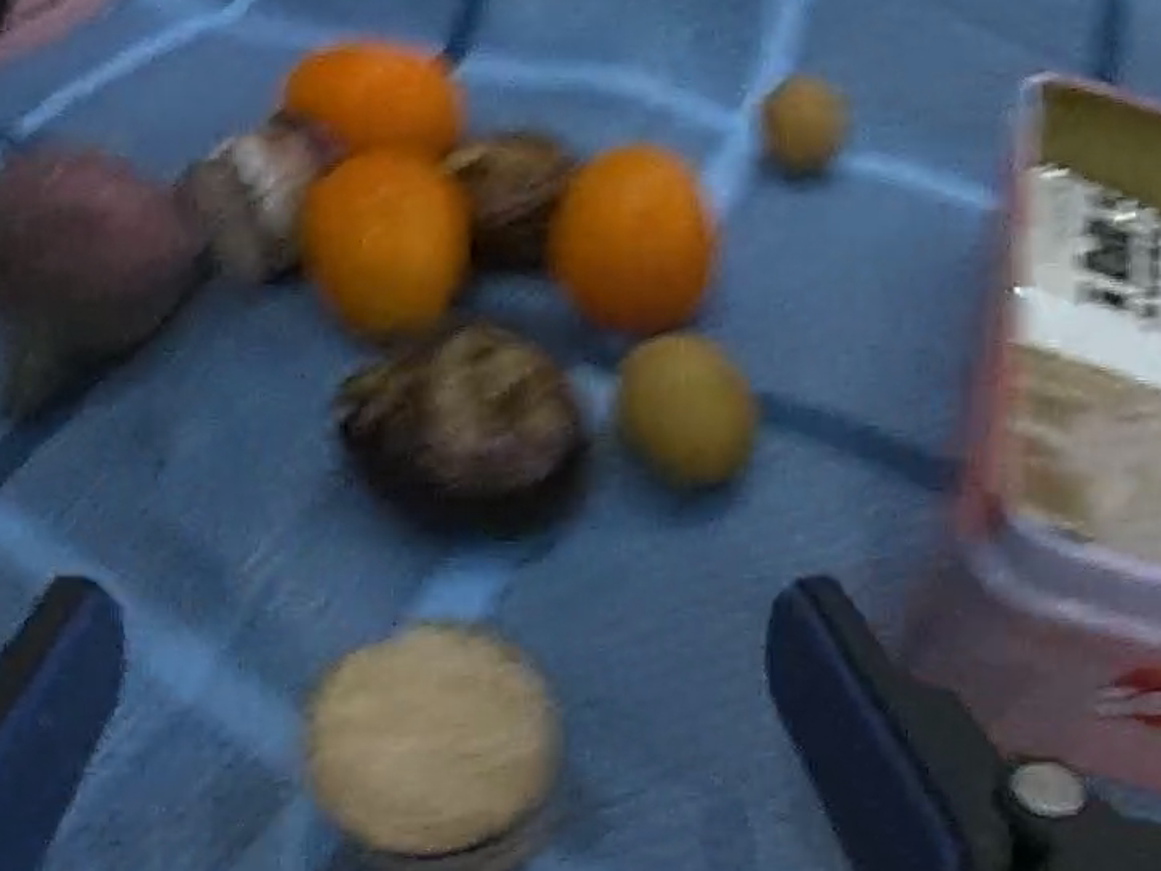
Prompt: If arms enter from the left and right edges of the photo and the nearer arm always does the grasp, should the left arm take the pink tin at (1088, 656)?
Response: no

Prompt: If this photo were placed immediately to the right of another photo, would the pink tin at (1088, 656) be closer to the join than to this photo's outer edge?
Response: no

